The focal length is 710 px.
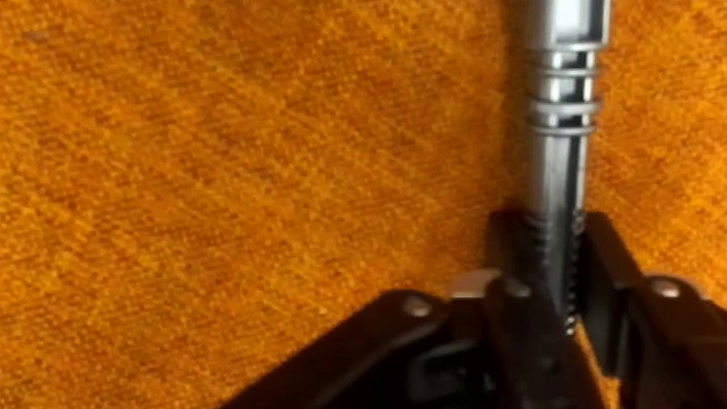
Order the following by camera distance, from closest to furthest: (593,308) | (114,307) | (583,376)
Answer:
1. (583,376)
2. (593,308)
3. (114,307)

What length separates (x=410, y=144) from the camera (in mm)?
163

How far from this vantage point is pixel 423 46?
157mm

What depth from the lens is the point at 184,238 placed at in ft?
0.546

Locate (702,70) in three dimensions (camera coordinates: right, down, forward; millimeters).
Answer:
(82, -33, 166)

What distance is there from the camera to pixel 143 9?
150 millimetres

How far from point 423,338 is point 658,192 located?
9.3 centimetres

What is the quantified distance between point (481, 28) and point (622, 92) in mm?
39

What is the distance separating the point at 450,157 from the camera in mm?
165

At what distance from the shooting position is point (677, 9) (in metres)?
0.160

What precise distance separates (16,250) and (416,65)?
9.7 centimetres

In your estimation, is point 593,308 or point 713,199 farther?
point 713,199

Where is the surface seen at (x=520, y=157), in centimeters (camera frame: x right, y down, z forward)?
(3.7, -1.1, 16.6)

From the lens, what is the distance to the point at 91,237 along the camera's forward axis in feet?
0.539

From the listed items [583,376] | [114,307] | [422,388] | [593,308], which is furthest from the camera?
[114,307]

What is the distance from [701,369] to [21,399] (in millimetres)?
151

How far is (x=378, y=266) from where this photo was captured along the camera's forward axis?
0.567 feet

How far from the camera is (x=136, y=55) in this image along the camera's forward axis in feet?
0.501

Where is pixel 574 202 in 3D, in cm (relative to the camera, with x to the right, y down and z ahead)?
(4.6, 0.0, 15.3)

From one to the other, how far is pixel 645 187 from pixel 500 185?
0.128 ft

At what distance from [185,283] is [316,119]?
0.161ft

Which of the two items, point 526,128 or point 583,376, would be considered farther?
point 526,128
